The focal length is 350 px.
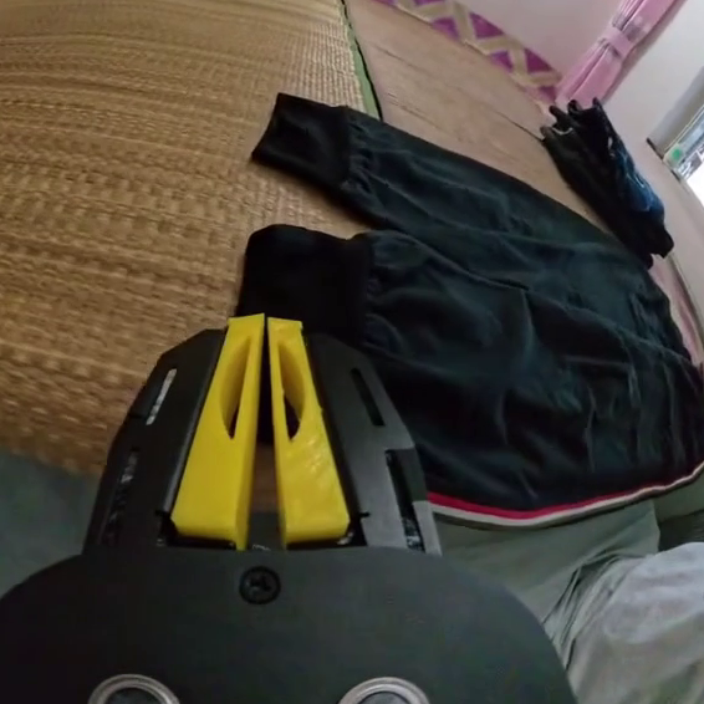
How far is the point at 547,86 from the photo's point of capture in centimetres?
179.0

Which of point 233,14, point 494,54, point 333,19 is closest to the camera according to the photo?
point 233,14

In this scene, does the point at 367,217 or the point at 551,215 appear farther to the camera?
the point at 551,215

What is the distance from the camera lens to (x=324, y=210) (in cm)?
28.5

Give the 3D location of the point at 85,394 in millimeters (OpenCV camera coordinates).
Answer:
(-139, 26, 150)

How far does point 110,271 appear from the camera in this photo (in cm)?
17.9

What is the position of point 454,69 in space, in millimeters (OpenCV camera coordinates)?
(394, -905, 918)

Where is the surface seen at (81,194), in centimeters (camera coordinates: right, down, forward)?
(-19.2, -11.3, 18.5)

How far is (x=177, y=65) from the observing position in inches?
11.67

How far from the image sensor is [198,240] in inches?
8.56

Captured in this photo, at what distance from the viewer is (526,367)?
31.4cm

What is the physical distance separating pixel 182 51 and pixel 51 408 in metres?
0.466

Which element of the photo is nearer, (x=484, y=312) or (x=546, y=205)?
(x=484, y=312)

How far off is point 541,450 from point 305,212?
0.960 feet

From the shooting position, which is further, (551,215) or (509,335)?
(551,215)

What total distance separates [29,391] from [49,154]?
0.666 ft

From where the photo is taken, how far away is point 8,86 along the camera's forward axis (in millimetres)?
179

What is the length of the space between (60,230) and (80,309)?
0.219 feet

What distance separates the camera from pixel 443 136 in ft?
1.707

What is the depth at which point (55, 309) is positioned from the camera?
0.154m

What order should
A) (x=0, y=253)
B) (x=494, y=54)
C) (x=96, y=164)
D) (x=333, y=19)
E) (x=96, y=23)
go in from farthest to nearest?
1. (x=494, y=54)
2. (x=333, y=19)
3. (x=96, y=23)
4. (x=96, y=164)
5. (x=0, y=253)

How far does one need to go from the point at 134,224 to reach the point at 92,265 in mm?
44
